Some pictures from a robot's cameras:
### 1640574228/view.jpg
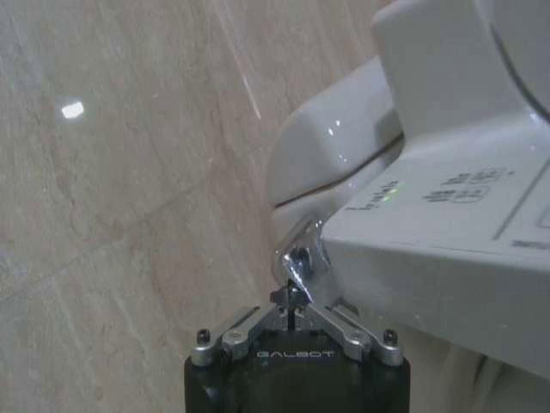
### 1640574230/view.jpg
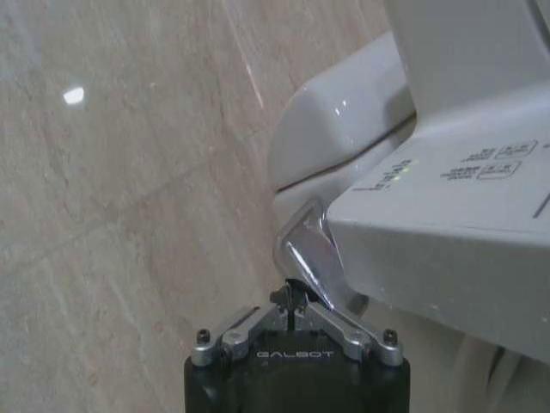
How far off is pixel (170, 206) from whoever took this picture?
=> 27.6 cm.
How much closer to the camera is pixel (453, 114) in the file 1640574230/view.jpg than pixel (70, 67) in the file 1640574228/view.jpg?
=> 12.2 cm.
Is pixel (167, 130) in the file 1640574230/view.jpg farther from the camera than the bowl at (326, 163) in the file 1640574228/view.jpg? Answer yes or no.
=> Yes.
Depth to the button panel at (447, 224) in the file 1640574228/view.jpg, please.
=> 11.8 cm.
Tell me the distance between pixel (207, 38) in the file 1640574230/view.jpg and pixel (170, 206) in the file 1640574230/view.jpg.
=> 16.2 cm.
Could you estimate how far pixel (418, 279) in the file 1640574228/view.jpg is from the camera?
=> 12.0 cm.
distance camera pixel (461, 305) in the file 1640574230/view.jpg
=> 10.5 cm.
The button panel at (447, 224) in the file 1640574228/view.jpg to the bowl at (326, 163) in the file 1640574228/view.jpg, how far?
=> 13.4 cm.
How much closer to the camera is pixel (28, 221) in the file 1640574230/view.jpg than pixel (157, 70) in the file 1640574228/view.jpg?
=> 9.0 cm.
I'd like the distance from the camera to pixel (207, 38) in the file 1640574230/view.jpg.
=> 33.1 cm.
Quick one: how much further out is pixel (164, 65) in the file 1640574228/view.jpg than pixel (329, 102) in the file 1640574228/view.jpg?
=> 7.4 cm.
